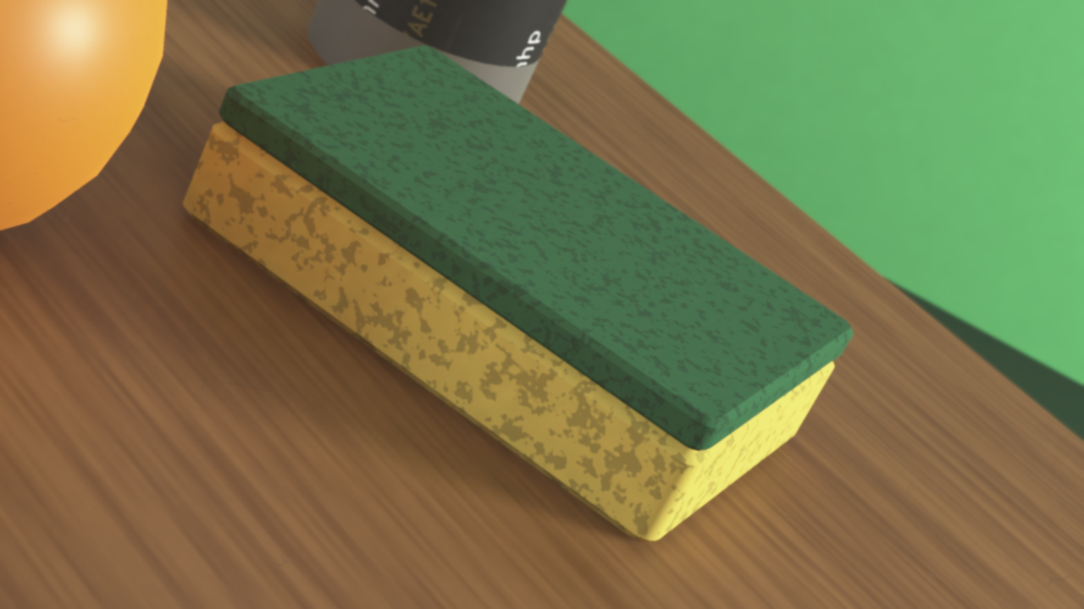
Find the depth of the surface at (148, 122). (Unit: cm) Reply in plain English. Relative to the camera, the surface at (148, 122) sits at a depth of 35.0 centimeters.
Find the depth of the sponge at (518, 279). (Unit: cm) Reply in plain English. Relative to the camera, the sponge at (518, 279) sits at a depth of 30.1 centimeters.
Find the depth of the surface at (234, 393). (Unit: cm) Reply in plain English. Relative to the camera, the surface at (234, 393) sits at a depth of 28.9 centimeters.
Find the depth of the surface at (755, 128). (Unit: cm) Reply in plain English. Relative to the camera, the surface at (755, 128) sits at a depth of 125.6 centimeters.
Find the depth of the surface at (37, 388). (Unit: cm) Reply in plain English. Relative to the camera, the surface at (37, 388) sits at a depth of 26.9 centimeters.
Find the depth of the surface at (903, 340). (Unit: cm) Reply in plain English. Relative to the camera, the surface at (903, 340) sits at a depth of 41.1 centimeters.
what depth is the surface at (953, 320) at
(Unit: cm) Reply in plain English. By my estimate, the surface at (953, 320) is 125.4 centimeters from the camera.
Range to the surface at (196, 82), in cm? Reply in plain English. The camera is separated from the surface at (196, 82) by 37.3 centimeters.
